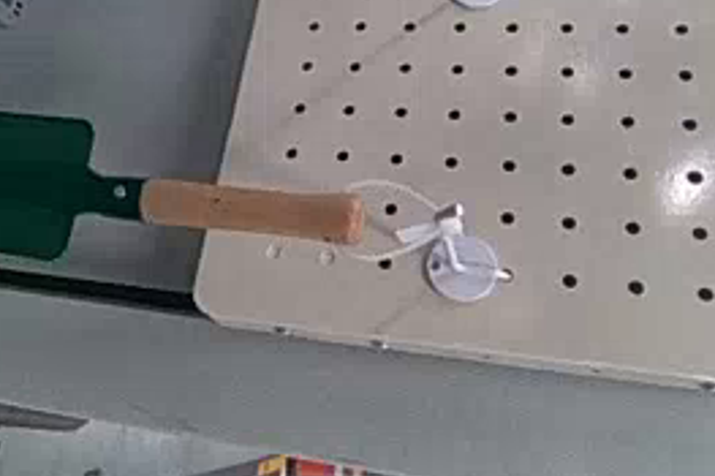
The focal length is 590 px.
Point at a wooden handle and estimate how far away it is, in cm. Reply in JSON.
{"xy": [322, 216], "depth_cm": 21.8}
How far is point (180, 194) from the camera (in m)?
0.233
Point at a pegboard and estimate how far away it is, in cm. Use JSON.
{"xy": [629, 107], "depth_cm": 30.2}
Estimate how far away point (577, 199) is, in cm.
28.9
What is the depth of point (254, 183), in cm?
32.6
